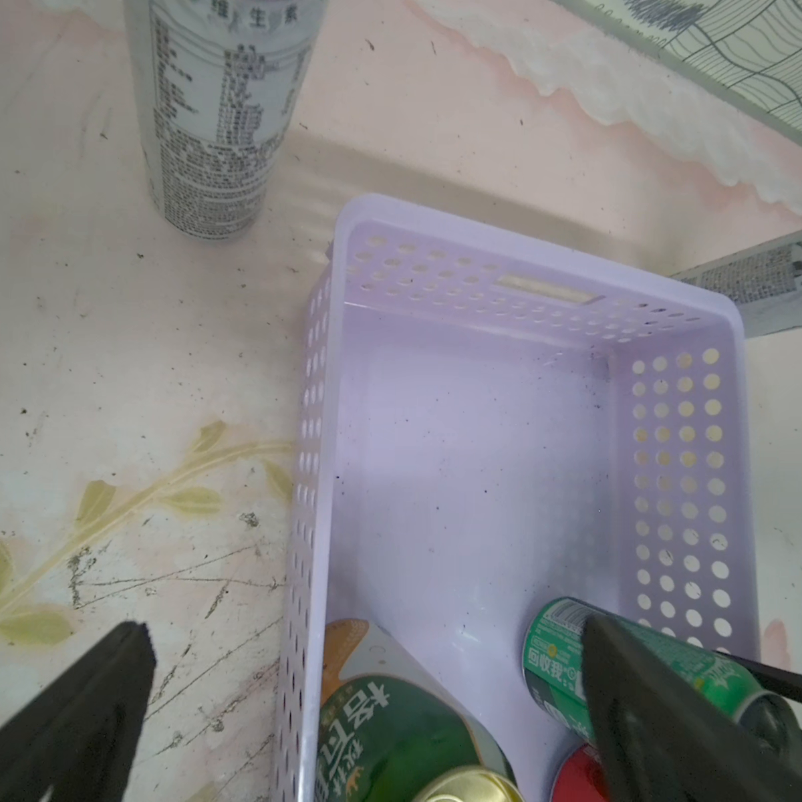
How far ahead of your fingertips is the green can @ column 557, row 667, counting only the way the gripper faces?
9.6 centimetres
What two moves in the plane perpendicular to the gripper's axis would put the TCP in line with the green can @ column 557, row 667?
Right: 10.7 centimetres, down: 15.4 centimetres
